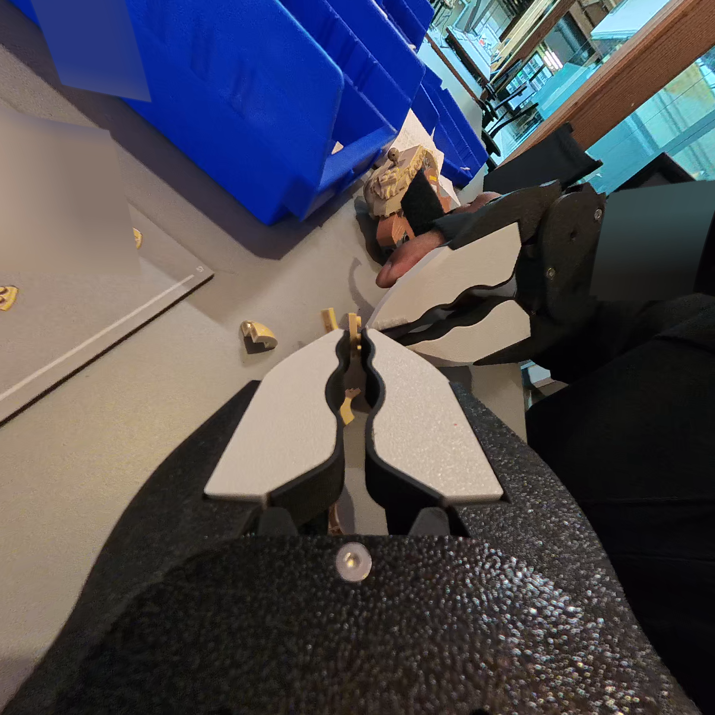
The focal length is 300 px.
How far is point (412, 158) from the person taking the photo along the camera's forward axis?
0.856ft

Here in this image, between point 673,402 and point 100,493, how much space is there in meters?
0.35

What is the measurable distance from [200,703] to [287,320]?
0.17 meters

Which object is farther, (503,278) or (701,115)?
(701,115)

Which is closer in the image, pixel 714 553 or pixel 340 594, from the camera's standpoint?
pixel 340 594

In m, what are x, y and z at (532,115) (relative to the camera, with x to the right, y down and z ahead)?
(2.408, -3.329, 4.123)

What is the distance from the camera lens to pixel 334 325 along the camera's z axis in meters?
0.15

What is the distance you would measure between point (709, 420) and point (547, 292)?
0.532 ft

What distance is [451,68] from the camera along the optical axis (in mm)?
2715

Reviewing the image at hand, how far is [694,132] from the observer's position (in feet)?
11.58

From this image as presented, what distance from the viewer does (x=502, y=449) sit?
0.239ft

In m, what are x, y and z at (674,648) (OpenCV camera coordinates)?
(0.172, 0.158, 0.163)

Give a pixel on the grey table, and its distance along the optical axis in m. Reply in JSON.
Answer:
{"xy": [162, 387], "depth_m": 0.130}

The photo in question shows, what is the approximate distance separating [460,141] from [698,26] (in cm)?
99.9

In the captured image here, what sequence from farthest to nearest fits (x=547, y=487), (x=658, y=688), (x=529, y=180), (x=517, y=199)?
(x=529, y=180) > (x=517, y=199) > (x=547, y=487) > (x=658, y=688)

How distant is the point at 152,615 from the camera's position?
4.3cm

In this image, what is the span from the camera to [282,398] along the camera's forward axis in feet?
0.29

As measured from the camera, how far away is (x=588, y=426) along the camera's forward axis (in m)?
0.26
